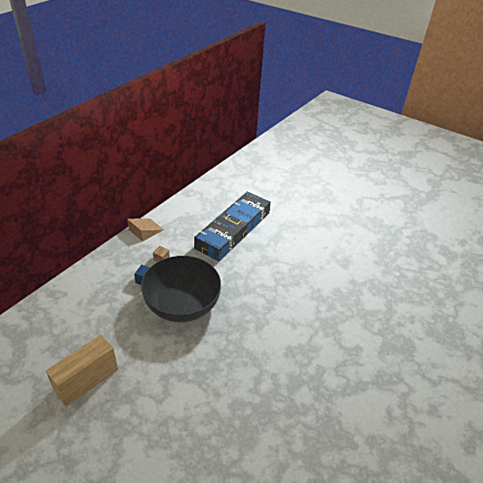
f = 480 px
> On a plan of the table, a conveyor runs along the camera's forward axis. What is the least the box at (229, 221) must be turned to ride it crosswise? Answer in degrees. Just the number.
56
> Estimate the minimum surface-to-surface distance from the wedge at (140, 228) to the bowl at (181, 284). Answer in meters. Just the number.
0.126
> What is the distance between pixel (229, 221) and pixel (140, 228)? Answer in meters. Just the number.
0.199
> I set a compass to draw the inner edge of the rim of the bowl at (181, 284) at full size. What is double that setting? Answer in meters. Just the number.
0.150
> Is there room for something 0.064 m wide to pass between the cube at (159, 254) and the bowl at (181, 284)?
no
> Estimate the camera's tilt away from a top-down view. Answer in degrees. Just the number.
48
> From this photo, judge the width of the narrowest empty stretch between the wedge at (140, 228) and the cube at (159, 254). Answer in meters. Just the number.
0.058
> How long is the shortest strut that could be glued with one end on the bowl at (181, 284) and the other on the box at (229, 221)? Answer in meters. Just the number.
0.060
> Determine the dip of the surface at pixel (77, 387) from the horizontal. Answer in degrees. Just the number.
90
